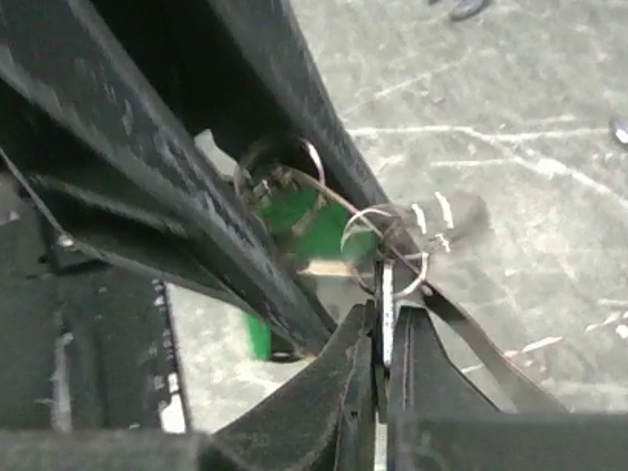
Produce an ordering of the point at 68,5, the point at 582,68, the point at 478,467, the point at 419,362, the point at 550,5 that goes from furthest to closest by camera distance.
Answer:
the point at 550,5
the point at 582,68
the point at 68,5
the point at 419,362
the point at 478,467

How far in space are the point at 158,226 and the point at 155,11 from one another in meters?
0.049

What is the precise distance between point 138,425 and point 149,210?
277mm

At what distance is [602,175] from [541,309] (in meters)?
0.108

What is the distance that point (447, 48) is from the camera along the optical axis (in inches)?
19.49

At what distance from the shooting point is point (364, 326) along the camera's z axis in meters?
0.128

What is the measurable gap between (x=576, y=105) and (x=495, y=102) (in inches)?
2.28

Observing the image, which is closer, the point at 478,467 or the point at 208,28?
the point at 478,467

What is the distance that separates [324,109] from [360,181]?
0.055 feet

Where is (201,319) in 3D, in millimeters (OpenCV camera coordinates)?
(-66, 51, 421)

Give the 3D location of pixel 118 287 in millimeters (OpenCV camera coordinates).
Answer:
(-119, 33, 439)

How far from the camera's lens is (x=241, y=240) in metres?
0.135

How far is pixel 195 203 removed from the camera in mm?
133

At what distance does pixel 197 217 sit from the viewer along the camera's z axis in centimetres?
13.4

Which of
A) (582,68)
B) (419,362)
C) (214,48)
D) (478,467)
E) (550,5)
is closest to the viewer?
(478,467)

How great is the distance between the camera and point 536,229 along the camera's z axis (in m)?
0.412

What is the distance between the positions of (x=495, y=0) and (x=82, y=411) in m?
0.410

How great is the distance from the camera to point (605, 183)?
419mm

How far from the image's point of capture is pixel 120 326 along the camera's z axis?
16.75 inches

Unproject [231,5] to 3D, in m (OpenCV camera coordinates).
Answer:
(-0.016, -0.046, 0.136)

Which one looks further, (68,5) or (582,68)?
(582,68)

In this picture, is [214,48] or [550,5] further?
[550,5]

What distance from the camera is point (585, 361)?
36.7 centimetres
